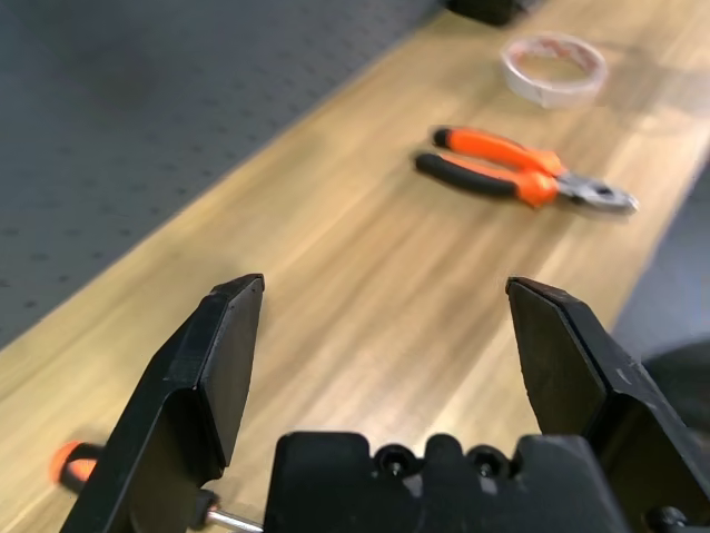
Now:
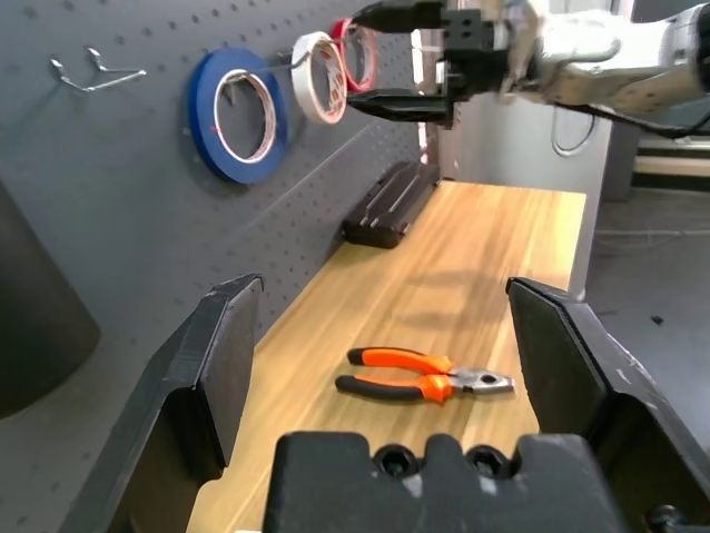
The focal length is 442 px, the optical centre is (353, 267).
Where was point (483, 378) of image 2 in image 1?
[598, 190]
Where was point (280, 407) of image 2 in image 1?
[344, 175]
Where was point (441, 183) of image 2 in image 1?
out of view
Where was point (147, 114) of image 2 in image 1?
out of view
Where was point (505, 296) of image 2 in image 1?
[641, 109]
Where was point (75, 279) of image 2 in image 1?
out of view
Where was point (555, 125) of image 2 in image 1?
out of view
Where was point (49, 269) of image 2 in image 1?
out of view
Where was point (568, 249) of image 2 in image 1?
out of view
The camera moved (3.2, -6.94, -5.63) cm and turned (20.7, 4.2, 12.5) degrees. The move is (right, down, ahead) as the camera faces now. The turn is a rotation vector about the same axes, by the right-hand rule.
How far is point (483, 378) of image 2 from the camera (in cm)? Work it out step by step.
Same point in image 1: (598, 190)
Lens distortion: small
With the camera's turn undone = (598, 190) rotated by (-20.7, -4.2, -12.5) degrees = (550, 304)
Parallax in y = 304 - 378 = -74 px
Pixels from centre = 304 - 267 = 37 px
Depth = (focal length · move down - pixels from centre · move ahead) / parallax = (442 · (-6.94) - 37 · (-5.63)) / (-74) = (-3067.48 - (-208.31)) / (-74) = -2859.17 / (-74) = 38.6 cm
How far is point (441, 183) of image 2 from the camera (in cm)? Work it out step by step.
Same point in image 1: out of view, so can't triangulate
Depth ≈ 70.8 cm
